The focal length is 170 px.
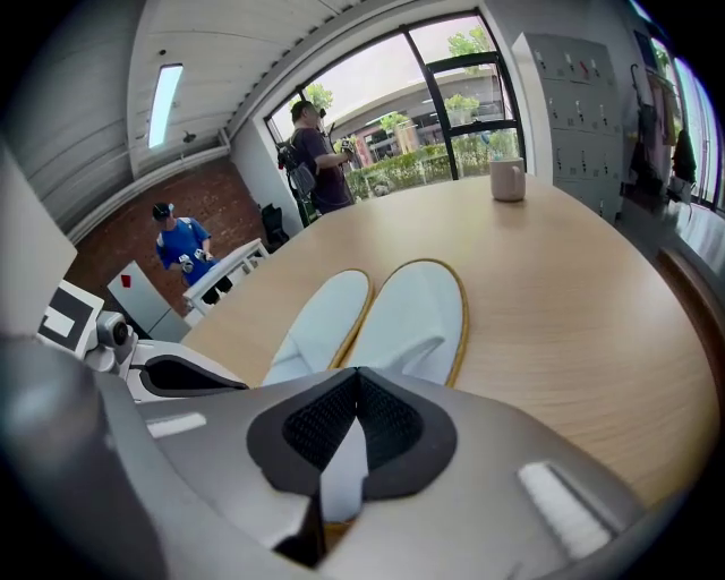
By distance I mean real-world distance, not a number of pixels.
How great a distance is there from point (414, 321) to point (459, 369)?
0.056m

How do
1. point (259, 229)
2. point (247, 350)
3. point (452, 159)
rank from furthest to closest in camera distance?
1. point (259, 229)
2. point (452, 159)
3. point (247, 350)

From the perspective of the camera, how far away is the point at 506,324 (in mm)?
119

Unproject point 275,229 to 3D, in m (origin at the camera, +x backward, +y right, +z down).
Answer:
(-2.593, -1.419, -0.909)

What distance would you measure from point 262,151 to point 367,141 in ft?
5.866

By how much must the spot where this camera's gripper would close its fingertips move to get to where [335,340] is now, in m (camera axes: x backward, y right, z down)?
(-0.076, -0.021, 0.009)

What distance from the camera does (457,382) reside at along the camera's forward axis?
0.345 ft

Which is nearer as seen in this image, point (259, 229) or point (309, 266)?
point (309, 266)

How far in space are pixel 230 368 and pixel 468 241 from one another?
0.406m

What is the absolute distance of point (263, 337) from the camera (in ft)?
0.769

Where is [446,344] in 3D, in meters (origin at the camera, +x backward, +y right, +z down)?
(-0.130, 0.072, 0.051)

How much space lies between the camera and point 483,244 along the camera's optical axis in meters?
0.214

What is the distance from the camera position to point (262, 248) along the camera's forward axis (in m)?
1.453

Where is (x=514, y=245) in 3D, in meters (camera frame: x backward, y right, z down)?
(-0.184, 0.210, -0.053)

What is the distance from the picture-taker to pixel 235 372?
0.637 ft

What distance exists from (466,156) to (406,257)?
91.60 inches

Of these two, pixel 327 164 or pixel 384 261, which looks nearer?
pixel 384 261

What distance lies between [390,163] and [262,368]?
2598mm

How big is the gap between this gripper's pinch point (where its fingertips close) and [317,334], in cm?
10.3

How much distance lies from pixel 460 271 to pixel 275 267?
0.477 m

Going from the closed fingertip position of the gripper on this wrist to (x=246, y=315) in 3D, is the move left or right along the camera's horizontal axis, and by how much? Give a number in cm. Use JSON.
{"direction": "left", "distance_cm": 23.2}

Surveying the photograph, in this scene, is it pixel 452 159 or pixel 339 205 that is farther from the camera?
pixel 452 159

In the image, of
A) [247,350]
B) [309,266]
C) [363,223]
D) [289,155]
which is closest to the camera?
[247,350]

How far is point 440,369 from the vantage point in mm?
112

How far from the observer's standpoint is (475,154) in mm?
1518

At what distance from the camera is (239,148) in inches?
88.29

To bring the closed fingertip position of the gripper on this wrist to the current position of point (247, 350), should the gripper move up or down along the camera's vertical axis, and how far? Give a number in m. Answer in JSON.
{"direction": "down", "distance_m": 0.048}
